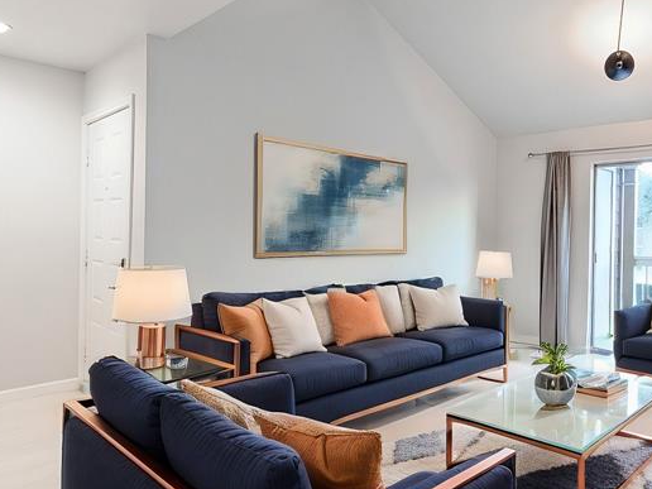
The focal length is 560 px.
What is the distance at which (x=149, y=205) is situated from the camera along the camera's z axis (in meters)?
3.80

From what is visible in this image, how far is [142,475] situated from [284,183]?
10.1 ft

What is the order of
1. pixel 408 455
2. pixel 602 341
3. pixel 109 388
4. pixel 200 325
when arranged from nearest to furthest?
pixel 109 388 < pixel 408 455 < pixel 200 325 < pixel 602 341

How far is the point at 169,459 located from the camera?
1550 millimetres

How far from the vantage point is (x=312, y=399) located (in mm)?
3261

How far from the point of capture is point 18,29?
3789 millimetres

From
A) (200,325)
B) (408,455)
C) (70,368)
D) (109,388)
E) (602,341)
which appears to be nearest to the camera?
(109,388)

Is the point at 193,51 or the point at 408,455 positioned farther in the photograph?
the point at 193,51

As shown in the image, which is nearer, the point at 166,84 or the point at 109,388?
the point at 109,388

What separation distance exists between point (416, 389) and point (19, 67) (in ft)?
12.1

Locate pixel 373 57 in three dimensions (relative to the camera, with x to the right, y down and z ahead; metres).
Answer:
(0.46, -1.71, 5.00)

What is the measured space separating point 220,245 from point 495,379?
252 cm

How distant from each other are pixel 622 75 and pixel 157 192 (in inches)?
124

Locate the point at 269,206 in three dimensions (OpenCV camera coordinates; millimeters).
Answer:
(-393, -297, 4327)

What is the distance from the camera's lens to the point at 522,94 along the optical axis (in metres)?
5.41

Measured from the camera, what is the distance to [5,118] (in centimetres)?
437

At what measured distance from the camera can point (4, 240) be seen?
440 centimetres

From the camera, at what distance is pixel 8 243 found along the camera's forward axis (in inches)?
174

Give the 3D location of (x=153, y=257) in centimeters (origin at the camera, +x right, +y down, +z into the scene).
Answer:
(-108, 7, 381)

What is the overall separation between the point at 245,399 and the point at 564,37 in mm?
3987

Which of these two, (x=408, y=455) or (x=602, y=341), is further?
(x=602, y=341)

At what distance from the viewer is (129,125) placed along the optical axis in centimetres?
390

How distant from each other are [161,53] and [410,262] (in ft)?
9.38
